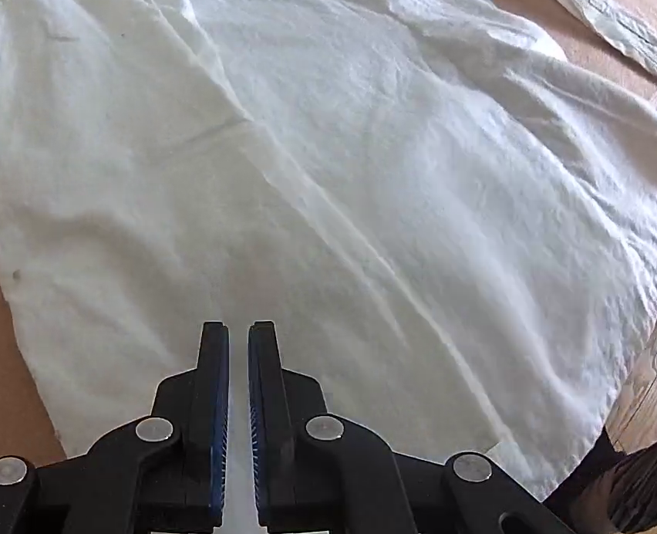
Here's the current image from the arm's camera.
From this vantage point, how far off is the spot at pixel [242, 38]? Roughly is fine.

The camera is 21 cm from the spot at pixel [242, 38].

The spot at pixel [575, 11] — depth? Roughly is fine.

About 30 cm.

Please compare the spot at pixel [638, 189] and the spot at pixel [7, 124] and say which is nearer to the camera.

That's the spot at pixel [7, 124].

